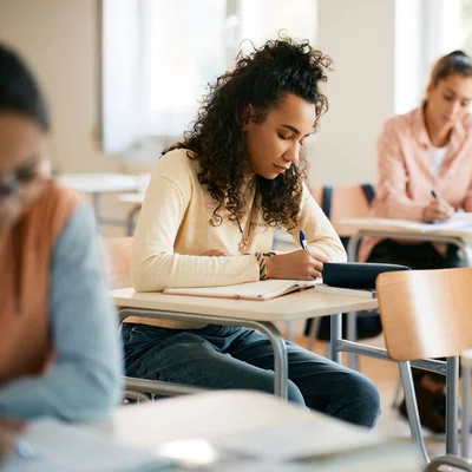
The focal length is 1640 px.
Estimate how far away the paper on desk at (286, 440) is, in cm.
216.1
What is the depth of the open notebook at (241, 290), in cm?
336.5
